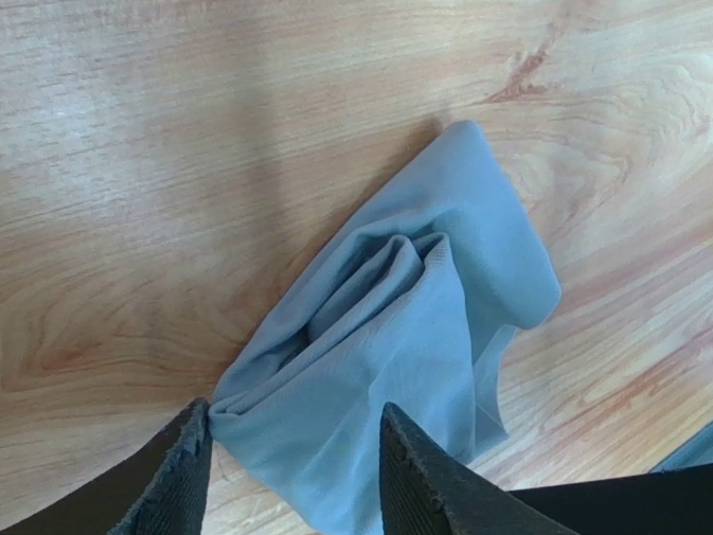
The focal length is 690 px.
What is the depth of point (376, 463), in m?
0.167
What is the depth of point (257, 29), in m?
0.132
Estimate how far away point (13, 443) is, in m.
0.133
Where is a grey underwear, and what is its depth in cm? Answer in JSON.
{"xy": [390, 340], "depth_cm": 15.0}
